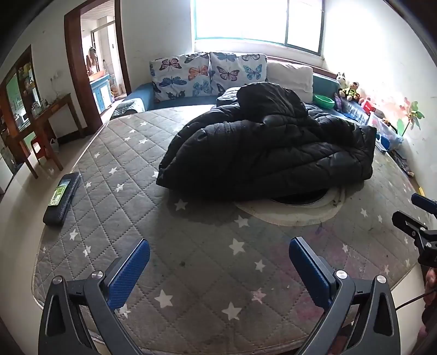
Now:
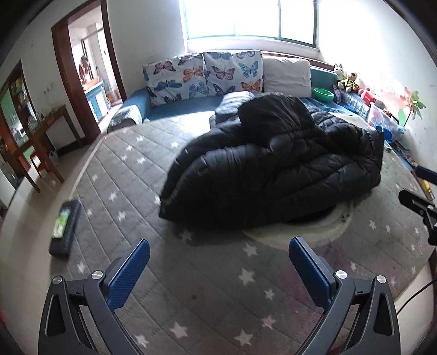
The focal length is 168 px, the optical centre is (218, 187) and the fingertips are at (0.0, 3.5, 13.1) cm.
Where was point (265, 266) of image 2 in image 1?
[257, 238]
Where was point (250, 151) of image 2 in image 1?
[246, 124]
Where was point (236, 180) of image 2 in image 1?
[232, 147]
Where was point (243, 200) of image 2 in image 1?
[237, 170]
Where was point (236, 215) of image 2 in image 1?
[230, 186]
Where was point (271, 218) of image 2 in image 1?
[263, 192]
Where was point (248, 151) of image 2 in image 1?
[244, 124]
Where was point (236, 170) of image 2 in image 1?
[232, 138]
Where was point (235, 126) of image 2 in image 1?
[233, 108]
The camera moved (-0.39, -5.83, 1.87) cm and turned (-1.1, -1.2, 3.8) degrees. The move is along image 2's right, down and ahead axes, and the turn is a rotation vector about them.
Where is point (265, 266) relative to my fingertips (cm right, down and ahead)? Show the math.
In image 1: (257, 238)
Lens distortion: too large to triangulate
Estimated depth ~ 26.1 cm
Right of the camera ~ 8.2 cm
Down from the camera ~ 13.8 cm
Offset = (right, down, depth) - fingertips = (8.2, 13.8, 26.1) - (0.0, 3.5, 13.1) = (8.2, 10.3, 13.0) cm
Between the fingers? no
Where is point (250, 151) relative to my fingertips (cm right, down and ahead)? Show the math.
In image 1: (246, 124)
Lens distortion: too large to triangulate
Estimated depth ~ 24.2 cm
Right of the camera ~ 4.7 cm
Down from the camera ~ -5.4 cm
Offset = (right, down, depth) - fingertips = (4.7, -5.4, 24.2) - (0.0, 3.5, 13.1) = (4.7, -8.9, 11.1) cm
Between the fingers? no
